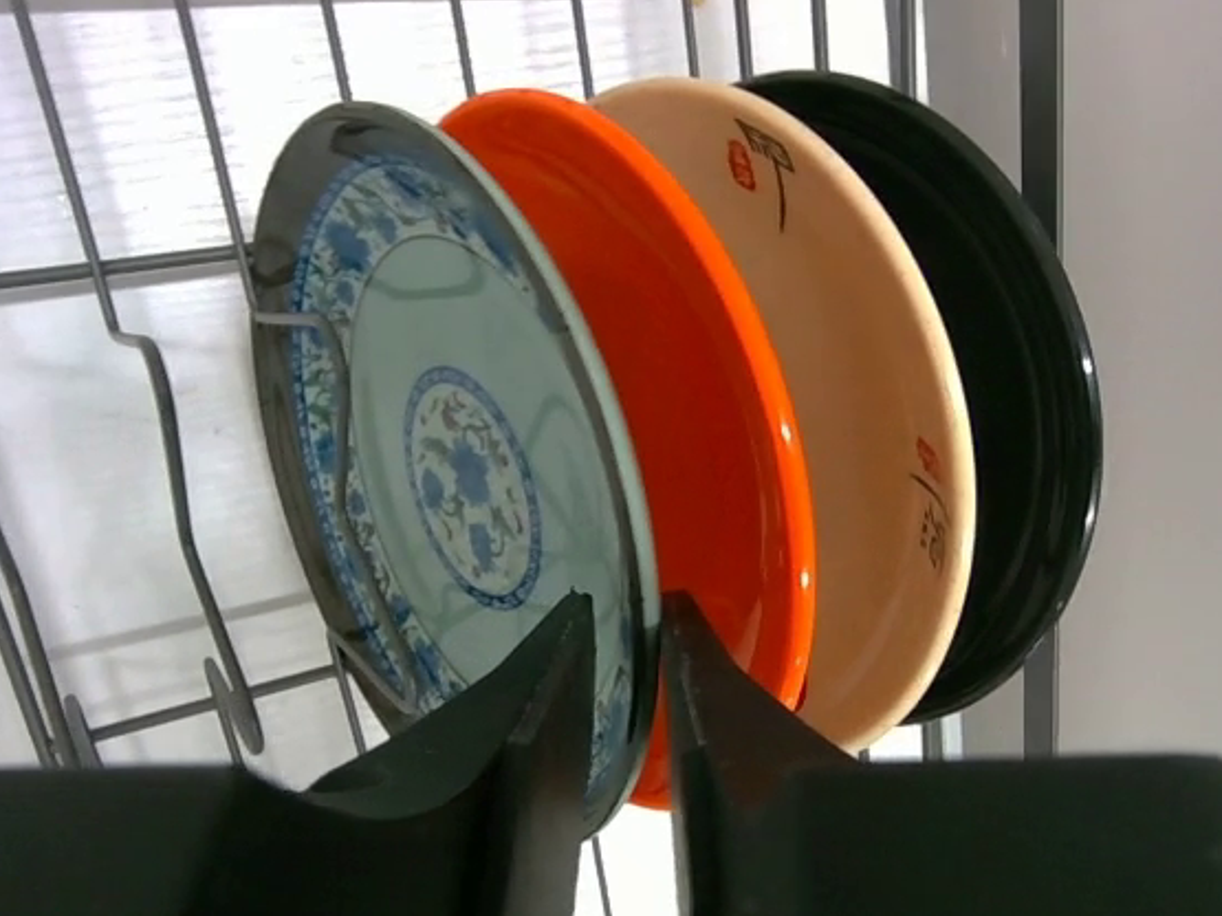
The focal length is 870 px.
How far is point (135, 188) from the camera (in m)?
0.210
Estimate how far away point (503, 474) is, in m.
0.172
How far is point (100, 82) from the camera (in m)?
0.203
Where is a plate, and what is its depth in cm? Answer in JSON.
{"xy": [650, 274], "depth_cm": 14.1}
